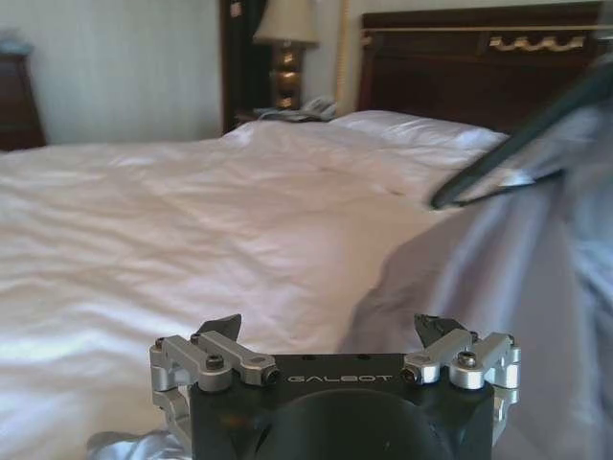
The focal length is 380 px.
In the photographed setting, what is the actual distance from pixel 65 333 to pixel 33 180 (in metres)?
0.72

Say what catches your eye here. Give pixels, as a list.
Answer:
- garment [479,278]

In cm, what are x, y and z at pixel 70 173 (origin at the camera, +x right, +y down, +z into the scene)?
(-67.6, -17.3, 106.8)

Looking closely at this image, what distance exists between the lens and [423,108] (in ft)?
6.83

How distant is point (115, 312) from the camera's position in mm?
508

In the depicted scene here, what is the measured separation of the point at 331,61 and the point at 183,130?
5.571 feet

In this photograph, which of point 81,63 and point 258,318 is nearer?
point 258,318

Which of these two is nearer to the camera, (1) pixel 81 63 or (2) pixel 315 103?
(2) pixel 315 103

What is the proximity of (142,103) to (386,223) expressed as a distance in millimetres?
3073

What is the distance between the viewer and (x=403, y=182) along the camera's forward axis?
1076 millimetres

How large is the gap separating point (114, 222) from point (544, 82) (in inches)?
70.19

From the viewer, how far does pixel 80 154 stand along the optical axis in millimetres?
1248

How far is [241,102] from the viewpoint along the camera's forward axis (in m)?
3.68

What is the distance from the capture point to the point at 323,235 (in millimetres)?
795

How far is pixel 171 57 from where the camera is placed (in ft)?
10.71

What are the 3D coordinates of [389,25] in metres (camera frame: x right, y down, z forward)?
(0.456, -1.169, 2.098)

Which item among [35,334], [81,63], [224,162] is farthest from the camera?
[81,63]

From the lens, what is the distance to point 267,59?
11.866 feet
